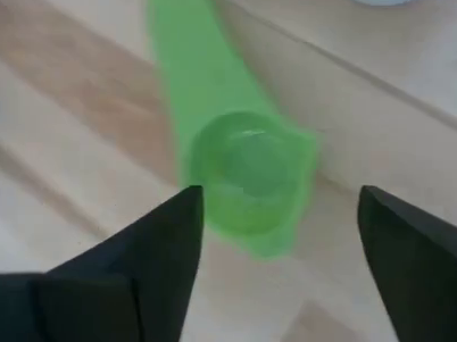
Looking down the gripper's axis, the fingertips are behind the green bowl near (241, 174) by 4.2 cm.
